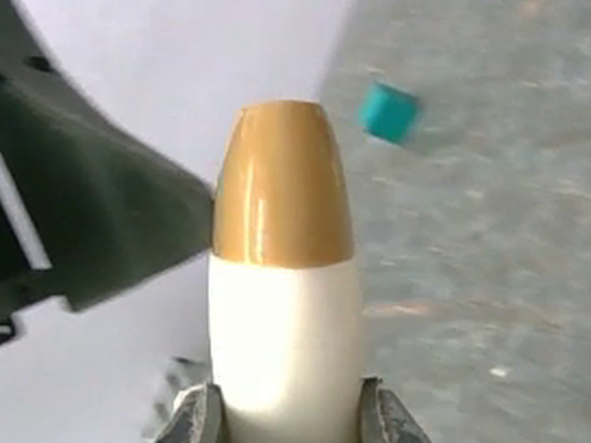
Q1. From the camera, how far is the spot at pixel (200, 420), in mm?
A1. The depth is 123 mm.

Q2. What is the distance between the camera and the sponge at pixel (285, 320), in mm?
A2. The depth is 129 mm.

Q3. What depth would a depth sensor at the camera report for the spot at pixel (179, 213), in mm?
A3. 208 mm or so.

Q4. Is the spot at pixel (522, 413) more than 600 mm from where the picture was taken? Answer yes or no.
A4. No

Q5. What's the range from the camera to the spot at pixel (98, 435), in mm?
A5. 849 mm or so.

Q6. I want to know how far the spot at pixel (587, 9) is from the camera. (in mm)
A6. Maybe 450 mm.

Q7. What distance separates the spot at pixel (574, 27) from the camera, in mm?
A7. 455 mm.

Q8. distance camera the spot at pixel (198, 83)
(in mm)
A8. 809 mm.

